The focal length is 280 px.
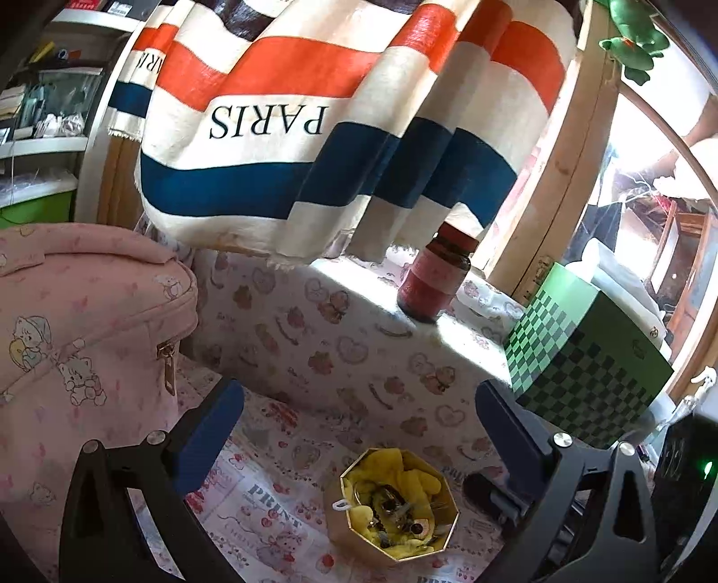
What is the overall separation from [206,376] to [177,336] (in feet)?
0.641

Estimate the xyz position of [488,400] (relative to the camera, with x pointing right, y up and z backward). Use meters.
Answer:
(0.051, -0.039, -0.093)

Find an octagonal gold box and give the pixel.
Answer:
(441,544)

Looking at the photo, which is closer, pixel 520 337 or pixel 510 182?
pixel 510 182

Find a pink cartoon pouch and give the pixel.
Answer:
(81, 341)

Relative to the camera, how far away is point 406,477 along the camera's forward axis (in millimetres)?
235

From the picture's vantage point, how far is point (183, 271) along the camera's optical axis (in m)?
0.140

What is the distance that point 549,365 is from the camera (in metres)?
0.199

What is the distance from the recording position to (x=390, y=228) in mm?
190

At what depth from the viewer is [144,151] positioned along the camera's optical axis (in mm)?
221

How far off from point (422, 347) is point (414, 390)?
53 millimetres

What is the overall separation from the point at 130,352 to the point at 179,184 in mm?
223

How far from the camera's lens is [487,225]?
26.5cm

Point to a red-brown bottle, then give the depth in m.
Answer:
[433,280], 0.264 m

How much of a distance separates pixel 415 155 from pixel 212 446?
0.645 feet

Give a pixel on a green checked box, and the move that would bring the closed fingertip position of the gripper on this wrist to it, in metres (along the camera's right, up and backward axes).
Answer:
(584, 359), offset (0.206, -0.020, -0.052)

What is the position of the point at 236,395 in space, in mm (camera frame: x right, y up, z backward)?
(-48, -39, -98)

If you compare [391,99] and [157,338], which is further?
[391,99]

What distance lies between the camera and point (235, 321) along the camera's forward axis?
0.340 meters

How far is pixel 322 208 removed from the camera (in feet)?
0.622
